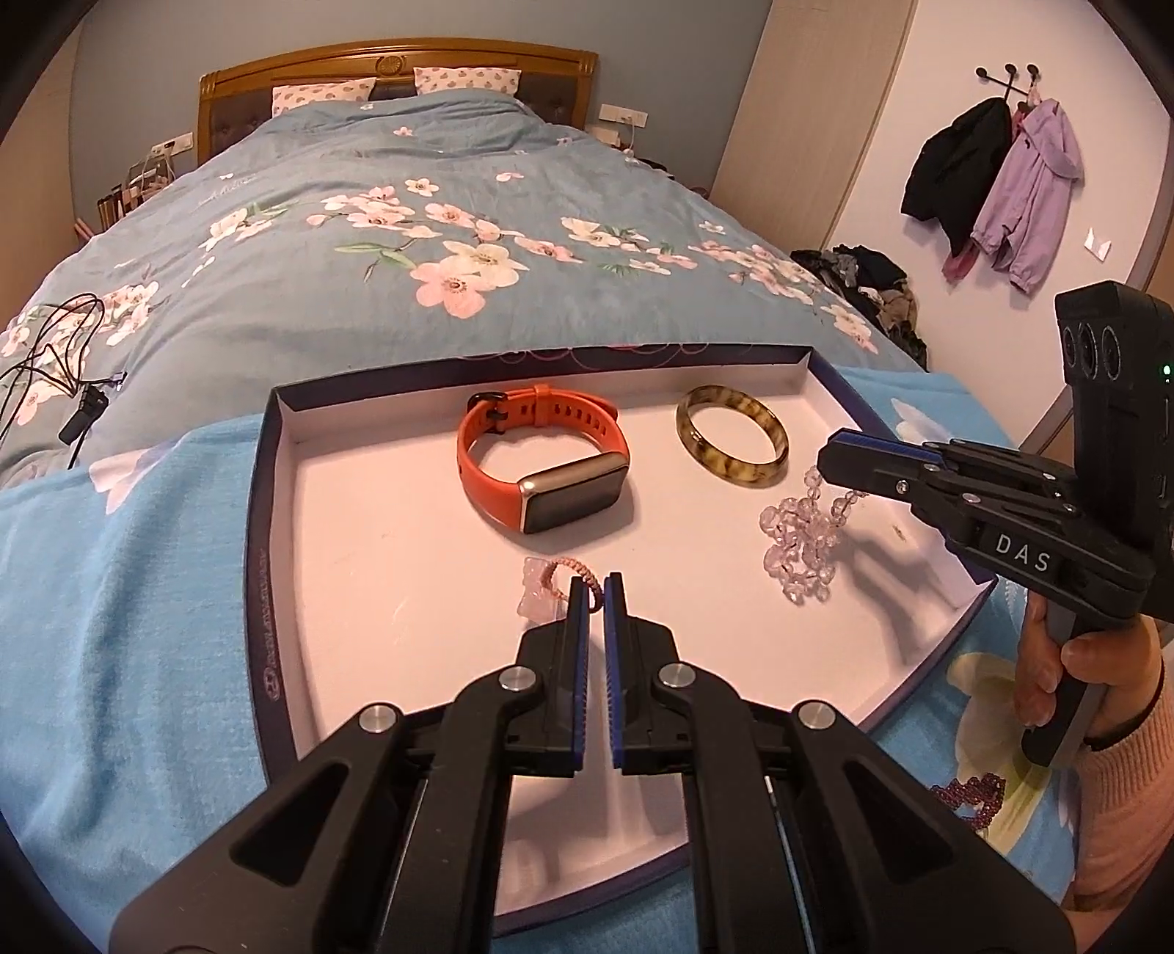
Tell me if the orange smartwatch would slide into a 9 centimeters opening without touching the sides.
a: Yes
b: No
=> a
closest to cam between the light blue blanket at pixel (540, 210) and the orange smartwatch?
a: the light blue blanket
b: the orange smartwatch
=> b
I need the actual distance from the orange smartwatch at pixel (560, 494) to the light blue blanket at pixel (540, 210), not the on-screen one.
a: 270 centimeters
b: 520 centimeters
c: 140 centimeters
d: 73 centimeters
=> d
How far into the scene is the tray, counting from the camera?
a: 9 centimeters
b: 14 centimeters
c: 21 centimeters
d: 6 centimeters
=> b
